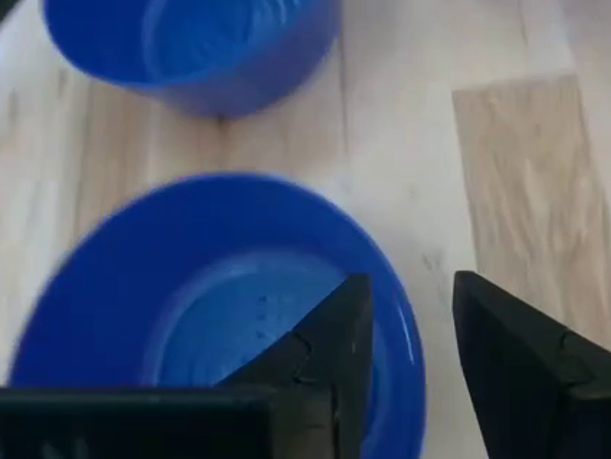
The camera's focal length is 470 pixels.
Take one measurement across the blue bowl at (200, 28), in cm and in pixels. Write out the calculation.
True span: about 10.8 cm
Edges: (51, 33), (335, 33)
Span in pixels = 335 - 51 = 284 px
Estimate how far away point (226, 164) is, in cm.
19.8
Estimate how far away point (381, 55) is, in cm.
19.9
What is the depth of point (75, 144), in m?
0.216
